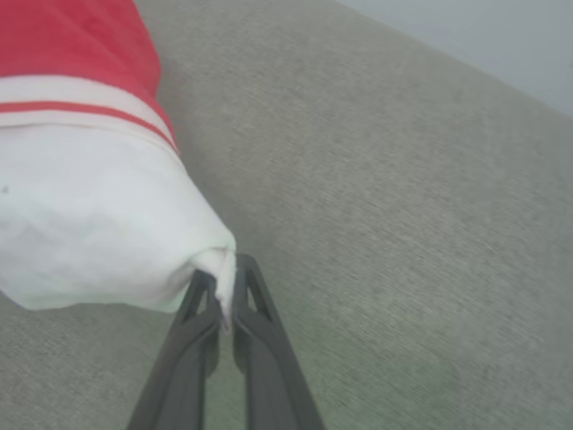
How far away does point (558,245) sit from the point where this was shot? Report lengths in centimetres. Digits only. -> 22.1
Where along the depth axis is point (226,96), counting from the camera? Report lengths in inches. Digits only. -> 8.1
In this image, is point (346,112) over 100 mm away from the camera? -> yes
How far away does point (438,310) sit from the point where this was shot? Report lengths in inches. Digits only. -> 7.2
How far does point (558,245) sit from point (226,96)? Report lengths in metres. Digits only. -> 0.202
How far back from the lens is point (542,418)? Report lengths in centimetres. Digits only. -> 17.7
